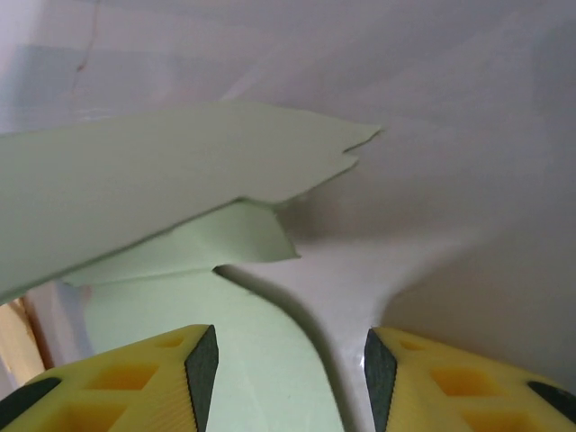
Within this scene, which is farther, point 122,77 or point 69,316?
point 69,316

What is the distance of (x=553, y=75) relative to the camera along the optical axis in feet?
0.189

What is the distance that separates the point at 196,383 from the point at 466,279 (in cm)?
6.3

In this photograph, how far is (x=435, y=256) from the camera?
79mm

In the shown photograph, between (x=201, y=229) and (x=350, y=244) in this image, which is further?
(x=201, y=229)

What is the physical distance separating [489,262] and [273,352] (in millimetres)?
80

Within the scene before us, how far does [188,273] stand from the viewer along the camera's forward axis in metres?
0.146

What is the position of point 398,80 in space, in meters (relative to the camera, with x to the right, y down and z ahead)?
(0.023, -0.028, 0.073)

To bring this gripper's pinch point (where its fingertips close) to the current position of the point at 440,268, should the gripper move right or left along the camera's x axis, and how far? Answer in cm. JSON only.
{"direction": "right", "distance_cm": 3.3}

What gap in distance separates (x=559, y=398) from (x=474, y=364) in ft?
0.045

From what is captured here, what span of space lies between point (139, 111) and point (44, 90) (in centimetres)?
9.3

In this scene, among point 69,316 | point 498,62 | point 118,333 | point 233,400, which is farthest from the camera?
point 69,316

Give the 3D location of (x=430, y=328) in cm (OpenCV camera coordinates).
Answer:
(3.5, 2.7, 8.4)

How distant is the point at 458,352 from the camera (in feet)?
0.246

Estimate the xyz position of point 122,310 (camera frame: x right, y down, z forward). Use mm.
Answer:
(-94, 54, 202)

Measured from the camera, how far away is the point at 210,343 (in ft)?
0.289

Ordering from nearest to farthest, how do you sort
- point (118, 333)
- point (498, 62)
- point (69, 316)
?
point (498, 62) < point (118, 333) < point (69, 316)

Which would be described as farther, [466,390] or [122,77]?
[122,77]

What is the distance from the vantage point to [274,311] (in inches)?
4.66

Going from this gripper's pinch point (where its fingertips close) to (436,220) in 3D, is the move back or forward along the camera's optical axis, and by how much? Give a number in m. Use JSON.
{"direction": "back", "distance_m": 0.018}

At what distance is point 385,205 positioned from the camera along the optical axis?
83 mm

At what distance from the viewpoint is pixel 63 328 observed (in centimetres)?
29.7

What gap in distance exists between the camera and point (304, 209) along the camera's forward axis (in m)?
0.098

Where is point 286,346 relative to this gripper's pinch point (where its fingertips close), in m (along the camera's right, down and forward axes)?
(-0.001, 0.011, 0.026)

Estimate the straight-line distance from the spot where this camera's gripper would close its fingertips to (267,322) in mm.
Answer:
30

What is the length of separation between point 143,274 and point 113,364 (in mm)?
108
